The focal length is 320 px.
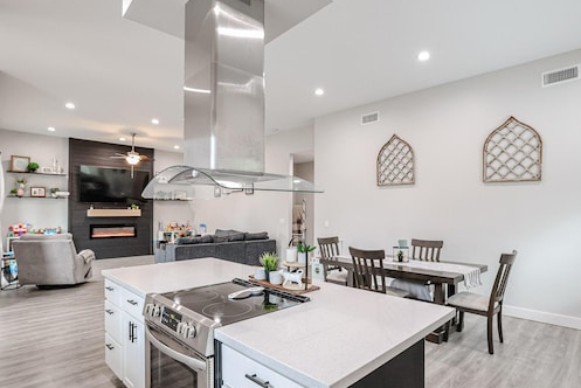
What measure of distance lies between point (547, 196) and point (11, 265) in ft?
27.6

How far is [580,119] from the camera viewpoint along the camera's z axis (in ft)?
11.7

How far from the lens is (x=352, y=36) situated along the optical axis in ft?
11.7

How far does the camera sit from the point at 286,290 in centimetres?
192

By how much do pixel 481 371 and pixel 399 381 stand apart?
1878 mm

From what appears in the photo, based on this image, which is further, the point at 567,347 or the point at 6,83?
the point at 6,83

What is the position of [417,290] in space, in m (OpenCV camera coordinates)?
(1.47, 1.11, 3.55)

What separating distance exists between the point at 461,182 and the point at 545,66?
65.7 inches

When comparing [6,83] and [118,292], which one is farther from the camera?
[6,83]

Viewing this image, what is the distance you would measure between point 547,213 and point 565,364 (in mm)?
1793

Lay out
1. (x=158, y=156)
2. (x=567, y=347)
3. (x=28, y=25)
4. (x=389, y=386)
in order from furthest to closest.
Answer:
(x=158, y=156) → (x=28, y=25) → (x=567, y=347) → (x=389, y=386)

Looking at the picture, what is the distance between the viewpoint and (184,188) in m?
2.29

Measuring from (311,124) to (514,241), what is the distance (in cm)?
461

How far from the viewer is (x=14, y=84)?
5232mm

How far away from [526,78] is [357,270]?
3.23m

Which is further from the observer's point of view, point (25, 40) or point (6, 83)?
point (6, 83)

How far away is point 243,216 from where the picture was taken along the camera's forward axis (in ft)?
29.2

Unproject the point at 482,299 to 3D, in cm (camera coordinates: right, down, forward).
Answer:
(203, 112, 322)

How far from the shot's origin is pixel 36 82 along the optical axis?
5156 millimetres

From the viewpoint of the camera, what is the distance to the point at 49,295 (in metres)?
5.24

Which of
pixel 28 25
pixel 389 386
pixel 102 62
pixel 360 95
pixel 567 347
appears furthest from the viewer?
pixel 360 95

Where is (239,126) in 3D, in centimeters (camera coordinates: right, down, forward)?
(-27, -35, 177)

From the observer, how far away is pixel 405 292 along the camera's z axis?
3550 mm
